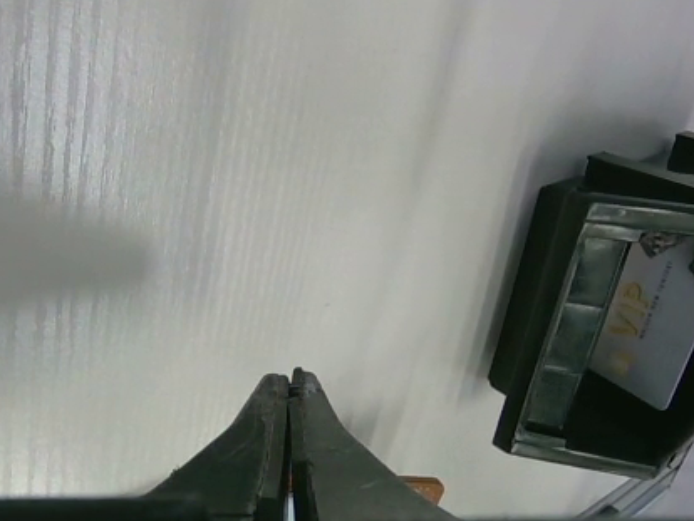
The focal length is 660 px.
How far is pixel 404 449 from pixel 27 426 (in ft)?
0.594

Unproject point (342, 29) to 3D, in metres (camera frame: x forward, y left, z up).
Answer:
(0.173, 0.001, 0.059)

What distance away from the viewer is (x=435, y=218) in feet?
0.775

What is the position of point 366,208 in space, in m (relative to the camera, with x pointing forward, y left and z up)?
(0.207, -0.006, 0.016)

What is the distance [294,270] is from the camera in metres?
0.194

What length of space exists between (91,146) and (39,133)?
0.011m

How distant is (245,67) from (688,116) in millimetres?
294

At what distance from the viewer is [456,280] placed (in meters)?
0.264

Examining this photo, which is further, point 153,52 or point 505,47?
point 505,47

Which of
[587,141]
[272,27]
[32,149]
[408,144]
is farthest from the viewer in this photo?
[587,141]

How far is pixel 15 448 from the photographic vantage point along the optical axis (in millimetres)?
148

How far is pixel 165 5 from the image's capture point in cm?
13.5

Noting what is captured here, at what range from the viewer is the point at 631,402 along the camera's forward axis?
1.012 feet

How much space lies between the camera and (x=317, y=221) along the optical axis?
19.4 centimetres

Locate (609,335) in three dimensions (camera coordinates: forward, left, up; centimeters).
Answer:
(31.3, -12.1, -3.5)

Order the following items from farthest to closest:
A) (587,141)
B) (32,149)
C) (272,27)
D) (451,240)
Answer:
1. (587,141)
2. (451,240)
3. (272,27)
4. (32,149)

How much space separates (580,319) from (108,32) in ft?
0.691

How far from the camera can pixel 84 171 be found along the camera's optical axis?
0.445ft

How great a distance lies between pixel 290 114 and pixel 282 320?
0.063 metres

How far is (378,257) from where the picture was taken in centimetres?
22.2

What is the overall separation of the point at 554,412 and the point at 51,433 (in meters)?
0.210

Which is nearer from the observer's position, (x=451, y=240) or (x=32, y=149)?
(x=32, y=149)

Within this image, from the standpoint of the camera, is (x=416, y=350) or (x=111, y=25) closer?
(x=111, y=25)
